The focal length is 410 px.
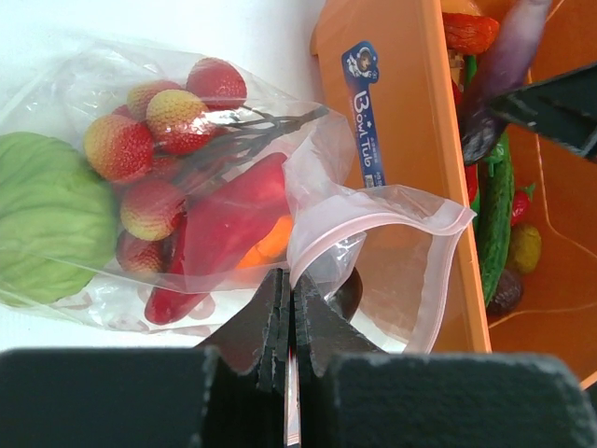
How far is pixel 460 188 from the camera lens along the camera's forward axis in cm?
23.3

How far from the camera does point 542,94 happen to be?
0.932 feet

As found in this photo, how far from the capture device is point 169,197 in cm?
24.2

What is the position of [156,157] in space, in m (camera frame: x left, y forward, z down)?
(0.086, 0.250, -0.041)

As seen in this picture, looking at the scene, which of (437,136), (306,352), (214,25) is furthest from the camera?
(214,25)

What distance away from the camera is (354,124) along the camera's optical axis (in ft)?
1.03

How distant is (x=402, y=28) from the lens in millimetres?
245

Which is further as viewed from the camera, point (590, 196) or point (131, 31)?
point (590, 196)

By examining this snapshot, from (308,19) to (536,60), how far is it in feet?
0.82

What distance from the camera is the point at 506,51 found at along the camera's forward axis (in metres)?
0.31

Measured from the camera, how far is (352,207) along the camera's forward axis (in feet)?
0.49

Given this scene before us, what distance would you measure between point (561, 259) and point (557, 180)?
8.4cm

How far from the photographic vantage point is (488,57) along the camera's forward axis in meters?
0.32

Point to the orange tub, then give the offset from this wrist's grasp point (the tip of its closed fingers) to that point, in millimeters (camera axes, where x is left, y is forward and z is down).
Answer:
(414,121), offset (-71, 103, -83)

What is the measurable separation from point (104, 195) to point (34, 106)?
9.8cm

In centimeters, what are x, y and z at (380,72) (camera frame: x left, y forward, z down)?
(-5.8, 27.4, -10.4)

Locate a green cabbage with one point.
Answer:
(18, 219)

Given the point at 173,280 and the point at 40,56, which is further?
the point at 40,56

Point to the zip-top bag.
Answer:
(381,271)

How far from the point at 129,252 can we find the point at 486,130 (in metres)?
0.28

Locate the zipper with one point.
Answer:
[372,217]

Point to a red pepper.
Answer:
(223, 224)
